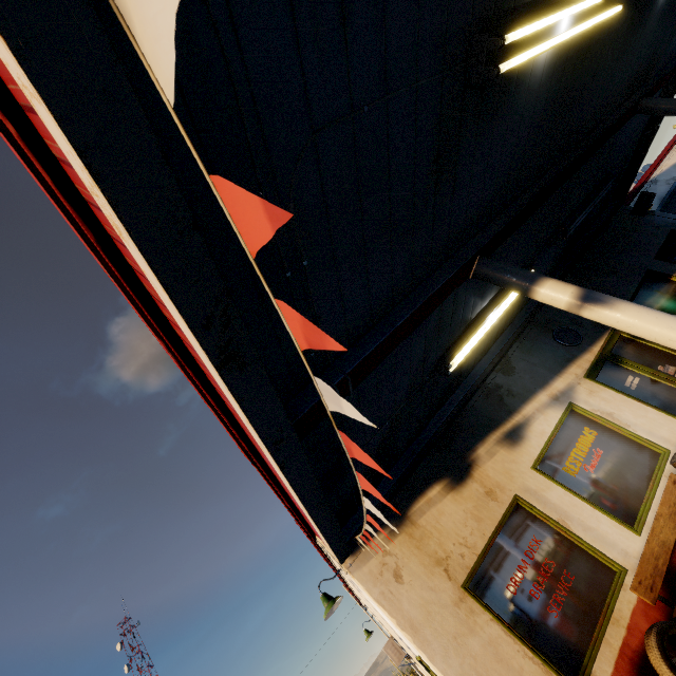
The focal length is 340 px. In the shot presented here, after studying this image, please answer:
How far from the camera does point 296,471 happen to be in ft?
9.41

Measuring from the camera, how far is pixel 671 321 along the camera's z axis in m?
3.04

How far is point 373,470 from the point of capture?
534cm

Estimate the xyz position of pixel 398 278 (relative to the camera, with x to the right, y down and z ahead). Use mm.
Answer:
(592, -582, 3295)

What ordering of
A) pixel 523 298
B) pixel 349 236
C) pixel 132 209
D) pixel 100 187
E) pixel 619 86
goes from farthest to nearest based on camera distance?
1. pixel 523 298
2. pixel 619 86
3. pixel 349 236
4. pixel 132 209
5. pixel 100 187

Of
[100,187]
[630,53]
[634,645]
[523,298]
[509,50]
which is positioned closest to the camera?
[100,187]

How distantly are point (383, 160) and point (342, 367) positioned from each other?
1671 millimetres

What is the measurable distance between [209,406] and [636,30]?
8.15m

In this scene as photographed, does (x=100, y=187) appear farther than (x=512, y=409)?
No

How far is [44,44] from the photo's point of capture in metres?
0.87

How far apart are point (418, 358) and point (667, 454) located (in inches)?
193

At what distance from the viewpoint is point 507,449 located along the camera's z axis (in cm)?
618

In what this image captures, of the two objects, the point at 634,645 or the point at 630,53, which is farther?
the point at 630,53

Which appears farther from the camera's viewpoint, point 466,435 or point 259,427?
point 466,435

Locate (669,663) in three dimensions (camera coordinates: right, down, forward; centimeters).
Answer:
(370, 365, 378)

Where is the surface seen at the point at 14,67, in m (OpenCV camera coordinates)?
(-0.87, -0.73, 0.90)

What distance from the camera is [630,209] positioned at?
10844 mm

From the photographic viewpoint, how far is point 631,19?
4.85m

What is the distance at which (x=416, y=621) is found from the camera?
15.5ft

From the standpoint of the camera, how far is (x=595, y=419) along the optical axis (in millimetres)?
6363

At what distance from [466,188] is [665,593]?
5.98m

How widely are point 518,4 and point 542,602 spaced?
269 inches

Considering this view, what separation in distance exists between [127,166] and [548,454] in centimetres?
719
